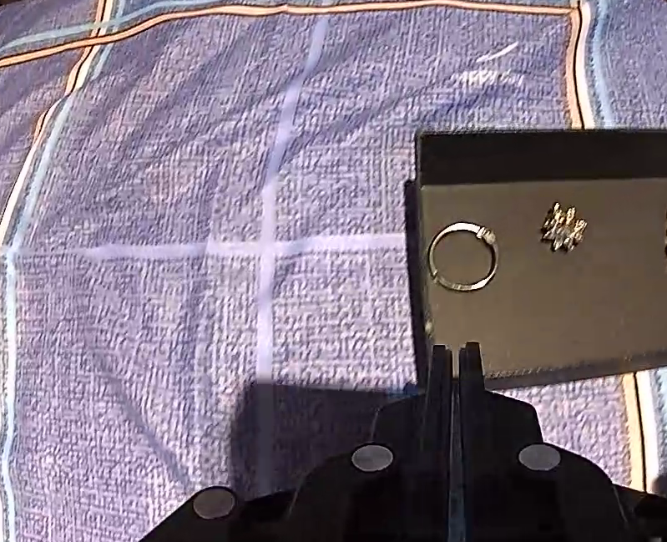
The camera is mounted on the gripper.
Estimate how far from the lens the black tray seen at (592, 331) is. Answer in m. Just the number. 0.192
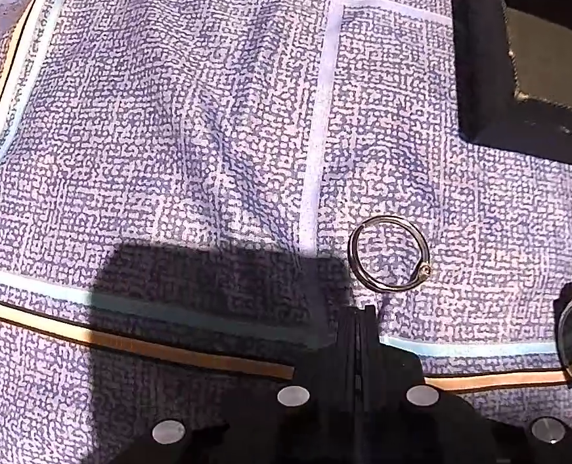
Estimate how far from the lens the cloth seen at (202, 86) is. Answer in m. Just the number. 0.153
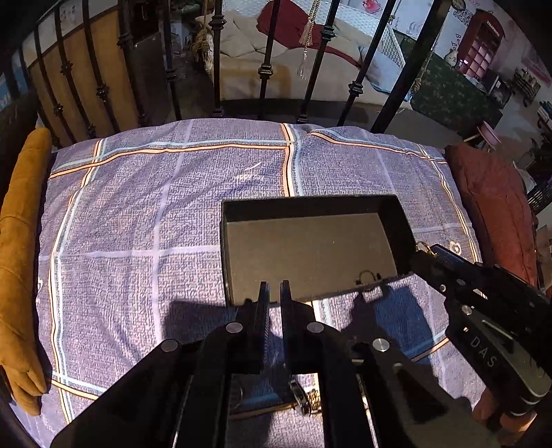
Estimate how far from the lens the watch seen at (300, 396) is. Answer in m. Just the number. 0.140
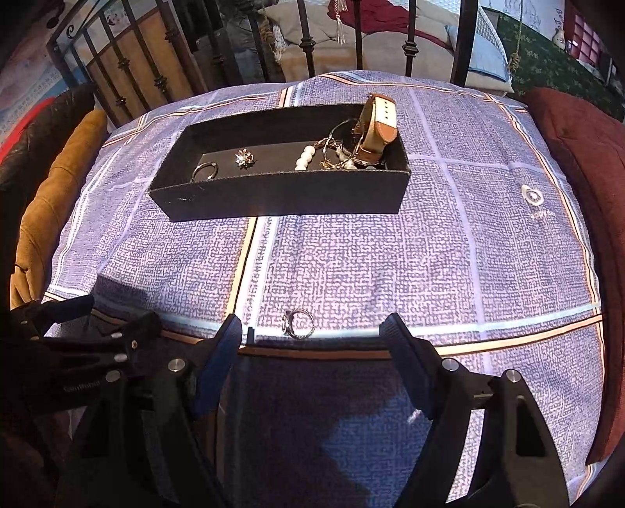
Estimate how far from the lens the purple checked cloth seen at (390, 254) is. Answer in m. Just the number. 0.156
